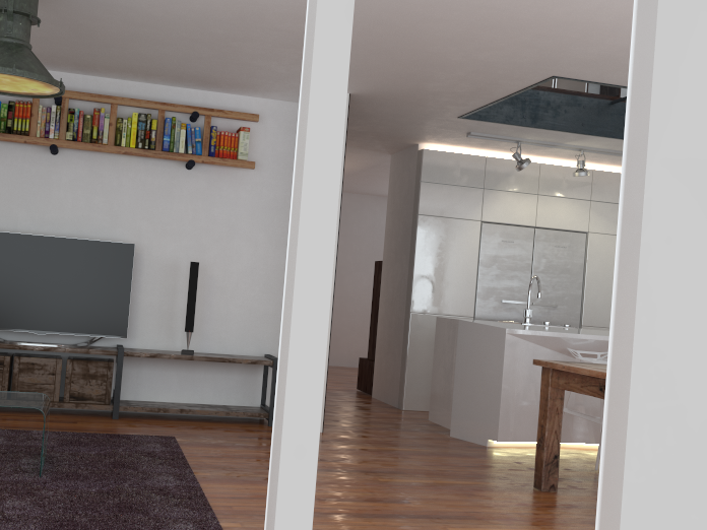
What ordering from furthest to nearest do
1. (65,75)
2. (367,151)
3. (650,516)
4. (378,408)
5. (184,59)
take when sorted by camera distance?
1. (367,151)
2. (378,408)
3. (65,75)
4. (184,59)
5. (650,516)

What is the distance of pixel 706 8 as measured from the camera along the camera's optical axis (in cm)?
231

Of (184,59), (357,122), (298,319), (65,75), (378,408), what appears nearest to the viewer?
(298,319)

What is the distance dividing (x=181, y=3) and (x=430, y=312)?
4.40 m

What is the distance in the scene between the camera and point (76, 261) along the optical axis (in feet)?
21.1

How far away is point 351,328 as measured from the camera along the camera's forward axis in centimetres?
1304

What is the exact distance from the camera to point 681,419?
228cm

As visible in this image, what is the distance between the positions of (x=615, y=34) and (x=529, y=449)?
10.3 ft

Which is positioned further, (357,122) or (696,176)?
(357,122)

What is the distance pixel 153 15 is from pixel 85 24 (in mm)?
545

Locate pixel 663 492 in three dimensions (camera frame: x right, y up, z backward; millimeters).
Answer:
(762, -562, -2263)

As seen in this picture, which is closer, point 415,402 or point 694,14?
point 694,14

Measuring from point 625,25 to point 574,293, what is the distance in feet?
14.8

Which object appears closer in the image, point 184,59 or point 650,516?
point 650,516

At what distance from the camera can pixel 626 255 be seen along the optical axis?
7.57 ft

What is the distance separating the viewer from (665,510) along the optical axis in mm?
2265

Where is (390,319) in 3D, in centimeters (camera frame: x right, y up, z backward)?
(36, -54, -892)

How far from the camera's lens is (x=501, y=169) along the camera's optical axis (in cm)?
868

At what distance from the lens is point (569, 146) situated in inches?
319

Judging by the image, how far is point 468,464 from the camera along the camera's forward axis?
5.80 meters

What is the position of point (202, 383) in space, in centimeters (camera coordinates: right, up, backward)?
(-116, -91, -689)

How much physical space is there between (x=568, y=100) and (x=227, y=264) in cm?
310

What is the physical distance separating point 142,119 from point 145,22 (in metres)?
1.48
